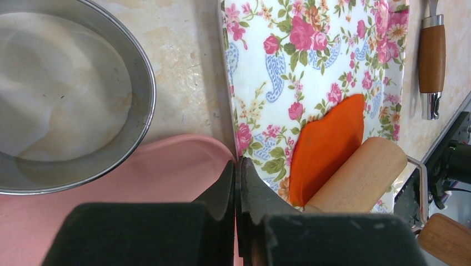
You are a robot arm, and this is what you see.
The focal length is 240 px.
In this image, the farther of the floral tray at 314,51 and the pink board at 174,166 from the gripper's fingertips is the floral tray.
Which way the pink board at 174,166 moves to reach the wooden roller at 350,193, left or right in the image: right.
Sliding the floral tray at 314,51 over to the wooden roller would move it in the image in this vertical direction: down.
